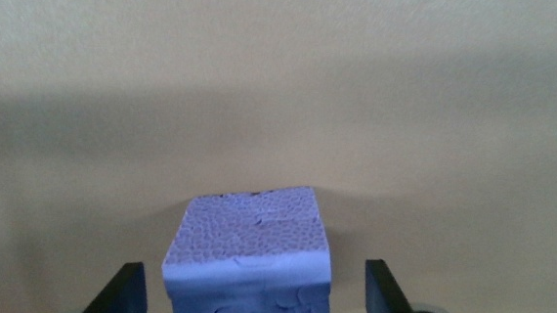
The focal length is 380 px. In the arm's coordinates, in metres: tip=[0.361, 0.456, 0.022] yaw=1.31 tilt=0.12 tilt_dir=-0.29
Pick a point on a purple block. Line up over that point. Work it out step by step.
Purple block: pixel (251, 268)
Where the gripper would land: (256, 266)
Gap right in the picture ≈ 0.001 m
Gap up in the picture ≈ 0.022 m
Picture right, in the arm's axes = (cos(yaw), sin(yaw)) = (cos(1.31), sin(1.31)) = (0.258, 0.966)
Picture up, in the arm's axes = (-sin(yaw), cos(yaw)) = (-0.966, 0.258)
Move = gap right * picture right + gap up * picture up = 0.001 * (0.258, 0.966) + 0.022 * (-0.966, 0.258) = (-0.021, 0.007) m
Goal = tip + move = (0.361, 0.456) + (-0.021, 0.007) = (0.340, 0.463) m
Length of the move = sqrt((-0.021)^2 + 0.007^2) = 0.022 m
Lined up before moving (within 0.02 m)? 0.022 >= 0.02, so no
